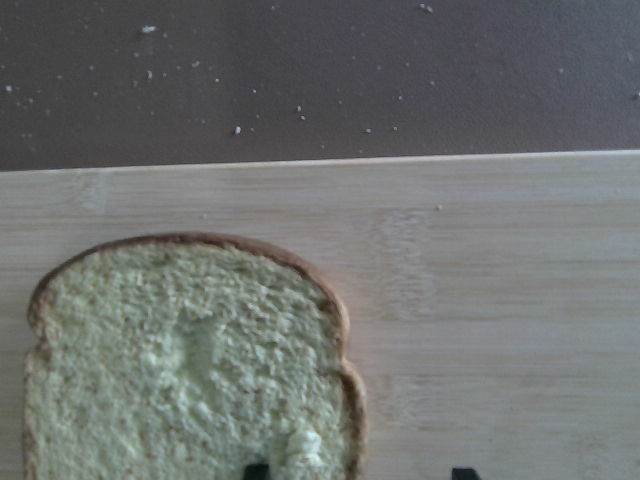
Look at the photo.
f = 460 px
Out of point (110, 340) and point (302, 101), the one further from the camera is point (302, 101).
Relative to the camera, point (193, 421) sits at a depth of 14.4 centimetres.
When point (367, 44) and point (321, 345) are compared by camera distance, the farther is point (367, 44).
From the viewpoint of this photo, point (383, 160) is 15.2 centimetres away.
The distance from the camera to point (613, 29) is 16.3 centimetres.
